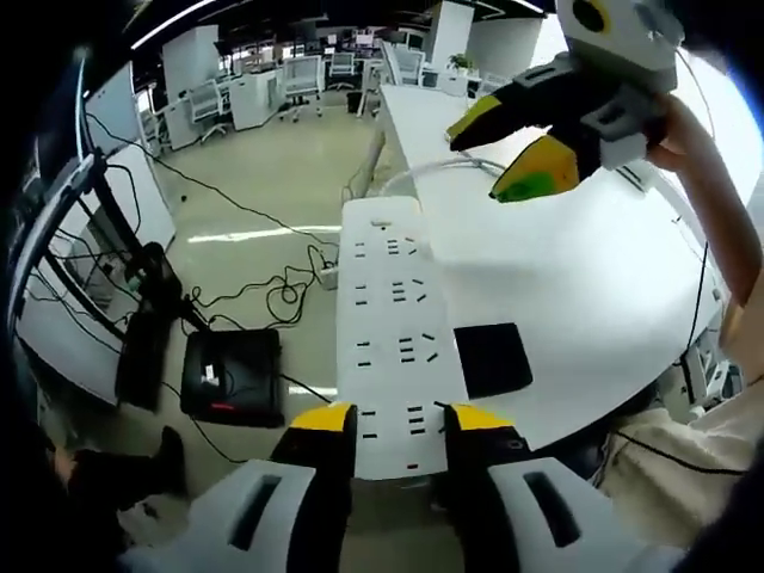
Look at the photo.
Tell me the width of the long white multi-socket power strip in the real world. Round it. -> 7 cm
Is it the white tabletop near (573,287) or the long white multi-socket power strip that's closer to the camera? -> the long white multi-socket power strip
